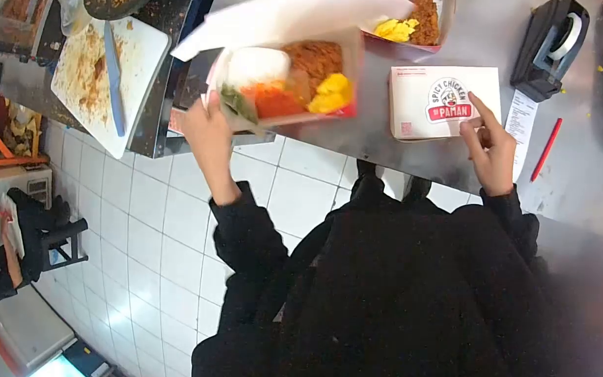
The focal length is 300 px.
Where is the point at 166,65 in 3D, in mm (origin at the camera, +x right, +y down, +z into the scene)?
(-304, -254, 572)

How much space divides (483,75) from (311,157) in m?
1.05

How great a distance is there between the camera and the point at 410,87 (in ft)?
1.33

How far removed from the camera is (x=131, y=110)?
0.59 meters

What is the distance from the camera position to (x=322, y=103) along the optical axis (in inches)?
14.52

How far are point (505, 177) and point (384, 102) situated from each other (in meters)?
0.26

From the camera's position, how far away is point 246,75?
0.39 metres

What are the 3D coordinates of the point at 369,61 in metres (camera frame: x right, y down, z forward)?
(0.113, -0.221, 0.483)

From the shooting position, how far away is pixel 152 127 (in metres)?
0.60

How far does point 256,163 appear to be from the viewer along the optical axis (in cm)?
146.6

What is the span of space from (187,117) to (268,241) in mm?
191

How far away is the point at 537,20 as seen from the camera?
0.35 meters

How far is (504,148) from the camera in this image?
0.30m

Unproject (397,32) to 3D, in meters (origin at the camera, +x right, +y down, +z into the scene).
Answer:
(0.149, -0.254, 0.426)

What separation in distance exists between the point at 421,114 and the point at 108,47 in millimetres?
735

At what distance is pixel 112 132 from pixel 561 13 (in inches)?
37.17

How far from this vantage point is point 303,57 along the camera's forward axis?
0.38 m
